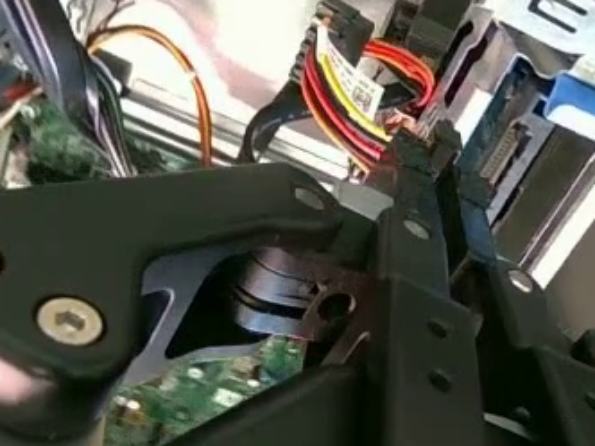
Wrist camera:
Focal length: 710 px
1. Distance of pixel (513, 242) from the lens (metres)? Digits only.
0.188
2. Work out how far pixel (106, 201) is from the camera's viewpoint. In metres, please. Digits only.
0.093
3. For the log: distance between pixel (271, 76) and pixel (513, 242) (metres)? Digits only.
0.175
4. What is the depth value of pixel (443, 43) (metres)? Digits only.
0.147
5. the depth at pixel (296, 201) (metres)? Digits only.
0.110
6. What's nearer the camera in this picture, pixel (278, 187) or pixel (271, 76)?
pixel (278, 187)
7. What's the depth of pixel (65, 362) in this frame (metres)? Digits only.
0.070
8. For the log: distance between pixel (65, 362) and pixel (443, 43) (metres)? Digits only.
0.106
